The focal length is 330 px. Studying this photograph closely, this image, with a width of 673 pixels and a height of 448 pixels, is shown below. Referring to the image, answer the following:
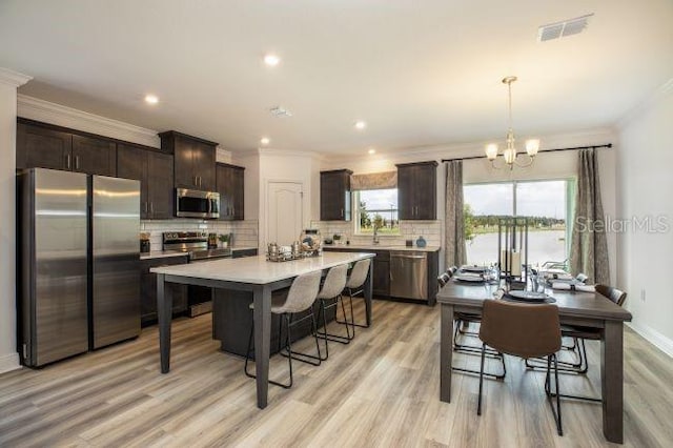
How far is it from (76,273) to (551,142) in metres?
6.39

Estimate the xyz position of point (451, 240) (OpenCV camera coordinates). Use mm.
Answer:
(1956, 277, 5602)

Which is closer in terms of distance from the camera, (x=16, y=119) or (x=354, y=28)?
(x=354, y=28)

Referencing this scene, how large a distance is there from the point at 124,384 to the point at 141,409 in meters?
0.51

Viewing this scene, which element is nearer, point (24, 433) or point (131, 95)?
point (24, 433)

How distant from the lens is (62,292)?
3.13m

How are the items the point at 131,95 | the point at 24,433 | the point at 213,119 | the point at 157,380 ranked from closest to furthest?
the point at 24,433 → the point at 157,380 → the point at 131,95 → the point at 213,119

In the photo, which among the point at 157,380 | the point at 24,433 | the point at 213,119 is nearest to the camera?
the point at 24,433

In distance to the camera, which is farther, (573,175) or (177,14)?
(573,175)

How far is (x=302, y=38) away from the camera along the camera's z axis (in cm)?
244

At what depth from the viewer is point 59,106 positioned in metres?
3.78

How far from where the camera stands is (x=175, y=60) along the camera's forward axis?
2758 mm

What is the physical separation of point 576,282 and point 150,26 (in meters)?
3.83

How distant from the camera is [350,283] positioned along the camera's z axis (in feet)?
12.3

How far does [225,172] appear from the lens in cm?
580

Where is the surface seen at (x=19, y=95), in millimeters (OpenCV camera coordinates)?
(-3327, -1352, 3461)

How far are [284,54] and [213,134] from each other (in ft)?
8.97

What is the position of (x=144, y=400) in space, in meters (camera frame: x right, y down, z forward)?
(-1.43, 1.31, 2.46)

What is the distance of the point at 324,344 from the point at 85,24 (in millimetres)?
3427

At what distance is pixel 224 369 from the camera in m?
2.98

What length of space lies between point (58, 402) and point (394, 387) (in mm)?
2532

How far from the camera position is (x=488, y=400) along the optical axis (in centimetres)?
248

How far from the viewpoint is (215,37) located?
2.42 m
